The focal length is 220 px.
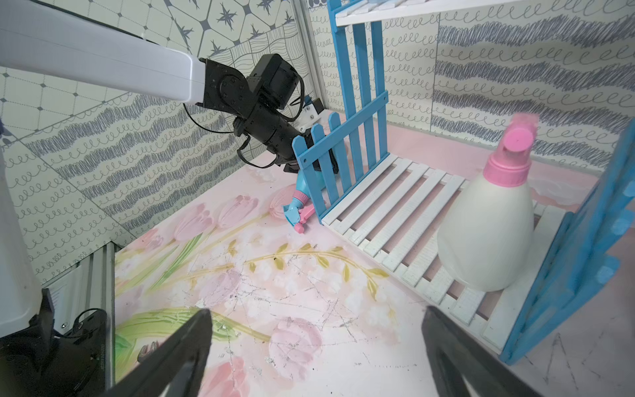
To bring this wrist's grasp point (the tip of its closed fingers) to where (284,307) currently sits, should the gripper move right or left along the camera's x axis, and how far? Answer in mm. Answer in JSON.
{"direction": "left", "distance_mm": 45}

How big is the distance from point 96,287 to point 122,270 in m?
0.05

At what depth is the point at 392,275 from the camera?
1.015 feet

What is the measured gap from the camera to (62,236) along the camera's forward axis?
500mm

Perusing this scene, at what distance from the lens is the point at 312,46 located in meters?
0.69

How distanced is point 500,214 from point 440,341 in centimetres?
17.2

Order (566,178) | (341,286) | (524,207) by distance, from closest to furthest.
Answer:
1. (524,207)
2. (341,286)
3. (566,178)

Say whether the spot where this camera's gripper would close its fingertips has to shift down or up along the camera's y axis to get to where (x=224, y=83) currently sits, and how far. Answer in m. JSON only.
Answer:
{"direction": "up", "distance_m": 0.190}

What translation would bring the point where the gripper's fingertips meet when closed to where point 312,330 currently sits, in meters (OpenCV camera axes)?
(-0.003, 0.119, 0.202)

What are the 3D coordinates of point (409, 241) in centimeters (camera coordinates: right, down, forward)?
(13.9, 6.5, 32.6)

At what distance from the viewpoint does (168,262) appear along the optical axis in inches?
18.00

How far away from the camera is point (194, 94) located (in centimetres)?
28.4

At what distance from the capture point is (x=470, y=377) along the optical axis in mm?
67

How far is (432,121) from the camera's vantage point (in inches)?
21.15

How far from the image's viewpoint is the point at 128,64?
9.45 inches

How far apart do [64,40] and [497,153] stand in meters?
0.40

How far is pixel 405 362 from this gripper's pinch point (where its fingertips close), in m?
0.22

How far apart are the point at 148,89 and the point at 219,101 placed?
0.258 feet

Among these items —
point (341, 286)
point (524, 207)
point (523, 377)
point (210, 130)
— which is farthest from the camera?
point (210, 130)

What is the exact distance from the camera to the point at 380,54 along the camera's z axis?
0.36 m

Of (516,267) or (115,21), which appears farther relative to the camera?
(115,21)

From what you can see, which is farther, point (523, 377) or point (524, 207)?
point (523, 377)

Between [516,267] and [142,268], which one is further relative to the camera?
[142,268]

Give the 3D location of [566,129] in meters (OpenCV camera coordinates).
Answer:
(0.415, -0.099, 0.365)

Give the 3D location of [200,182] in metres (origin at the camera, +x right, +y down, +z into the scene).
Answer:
(-0.333, -0.032, 0.647)

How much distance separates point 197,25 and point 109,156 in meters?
0.34

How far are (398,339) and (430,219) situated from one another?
16.8 cm
